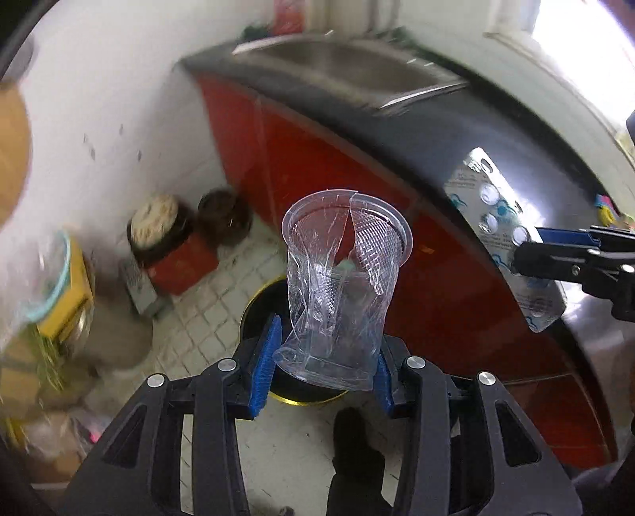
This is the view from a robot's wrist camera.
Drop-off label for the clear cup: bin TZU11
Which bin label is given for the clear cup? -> The clear cup should go to bin TZU11.
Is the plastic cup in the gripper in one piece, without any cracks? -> No
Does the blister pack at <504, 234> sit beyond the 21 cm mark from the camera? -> no
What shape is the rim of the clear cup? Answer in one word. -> Round
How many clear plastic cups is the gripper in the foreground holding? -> One
